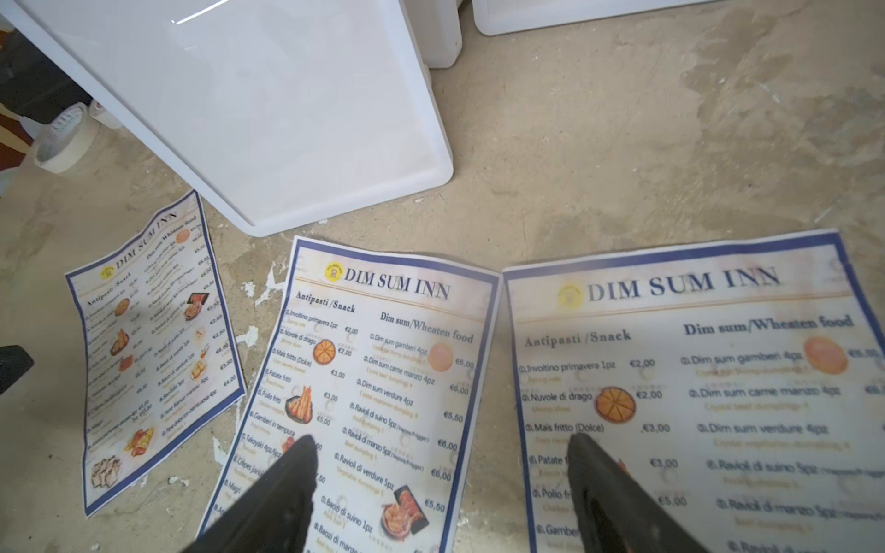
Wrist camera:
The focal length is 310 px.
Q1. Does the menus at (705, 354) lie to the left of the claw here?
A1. nope

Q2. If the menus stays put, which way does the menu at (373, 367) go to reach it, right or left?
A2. right

